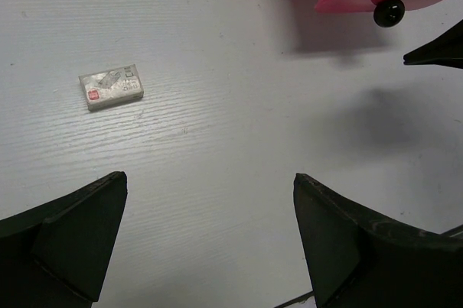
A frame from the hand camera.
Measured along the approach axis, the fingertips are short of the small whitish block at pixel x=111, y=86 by 14 cm.
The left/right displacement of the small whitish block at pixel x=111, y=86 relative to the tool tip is 10 cm to the left.
